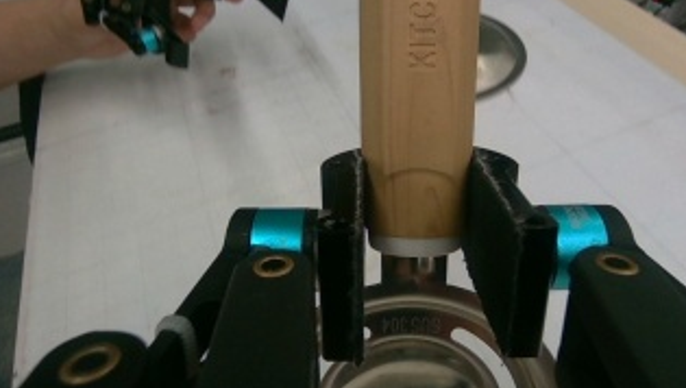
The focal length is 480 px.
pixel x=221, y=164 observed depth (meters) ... 0.362
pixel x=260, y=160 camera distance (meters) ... 0.360
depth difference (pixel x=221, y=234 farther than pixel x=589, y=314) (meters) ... 0.257
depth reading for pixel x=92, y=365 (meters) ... 0.055
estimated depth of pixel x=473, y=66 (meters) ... 0.093
